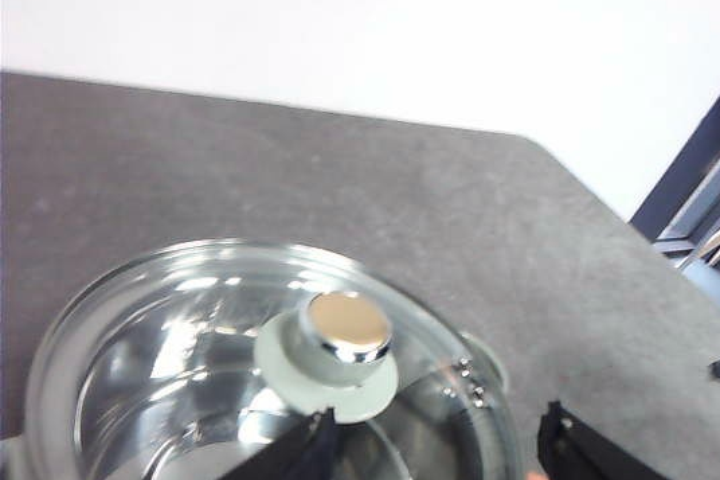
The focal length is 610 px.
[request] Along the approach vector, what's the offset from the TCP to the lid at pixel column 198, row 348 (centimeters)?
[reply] 20.4 centimeters
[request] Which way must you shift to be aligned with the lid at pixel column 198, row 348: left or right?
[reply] left
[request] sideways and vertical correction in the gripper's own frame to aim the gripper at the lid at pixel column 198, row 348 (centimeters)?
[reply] 13.9 centimeters left; 7.6 centimeters down
